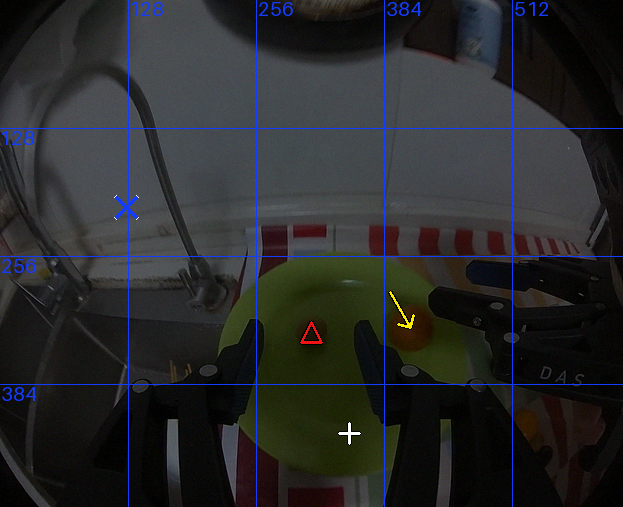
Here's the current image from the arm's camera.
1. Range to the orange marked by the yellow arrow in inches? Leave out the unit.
7.1
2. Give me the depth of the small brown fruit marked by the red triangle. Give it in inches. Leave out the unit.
7.8
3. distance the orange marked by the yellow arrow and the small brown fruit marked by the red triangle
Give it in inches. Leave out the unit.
3.3
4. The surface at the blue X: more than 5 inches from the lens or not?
yep
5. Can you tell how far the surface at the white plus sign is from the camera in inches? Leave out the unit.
5.7
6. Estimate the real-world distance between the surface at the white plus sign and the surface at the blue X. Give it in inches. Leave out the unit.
15.3
